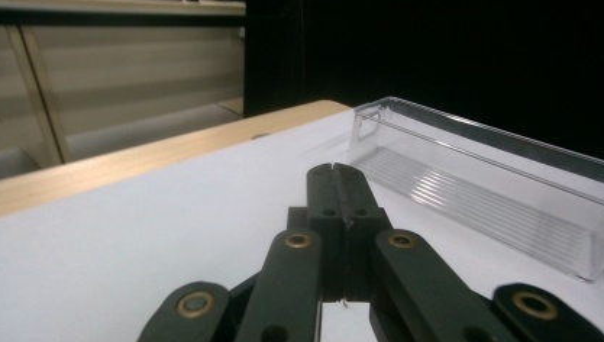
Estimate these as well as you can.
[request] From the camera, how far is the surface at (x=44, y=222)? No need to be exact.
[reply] The camera is 25 centimeters from the surface at (x=44, y=222).
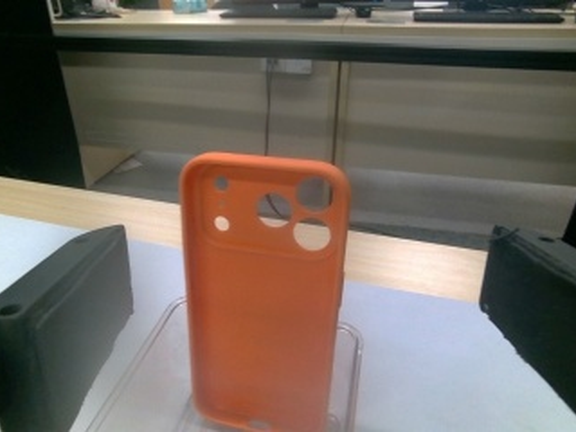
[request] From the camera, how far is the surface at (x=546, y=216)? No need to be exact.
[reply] The camera is 151 centimeters from the surface at (x=546, y=216).
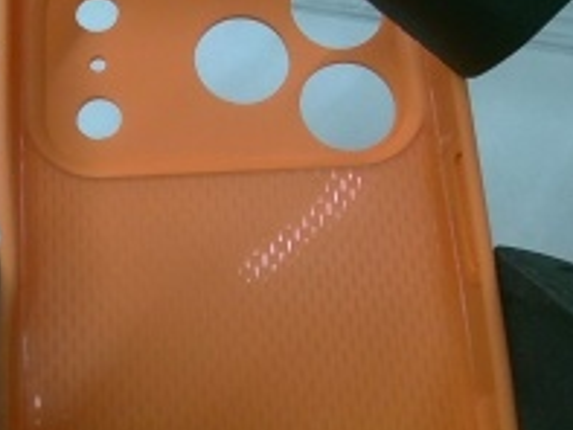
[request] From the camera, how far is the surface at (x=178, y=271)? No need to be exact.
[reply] The camera is 9 centimeters from the surface at (x=178, y=271).
